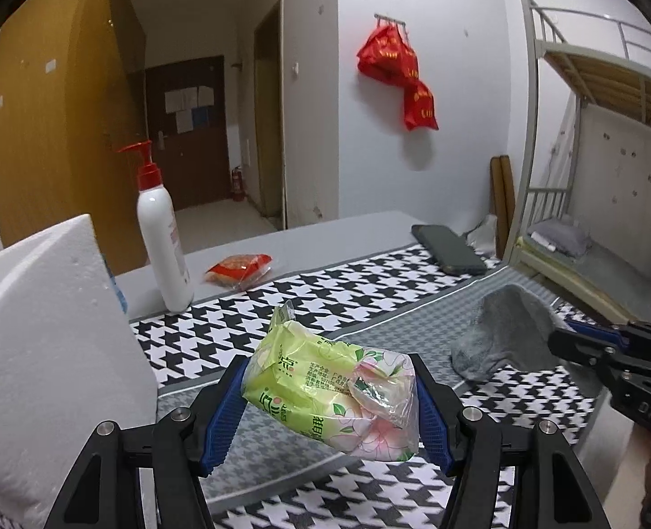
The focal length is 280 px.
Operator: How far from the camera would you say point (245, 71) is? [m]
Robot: 2.46 m
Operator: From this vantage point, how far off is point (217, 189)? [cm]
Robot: 351 cm
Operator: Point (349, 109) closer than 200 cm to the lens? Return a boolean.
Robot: true
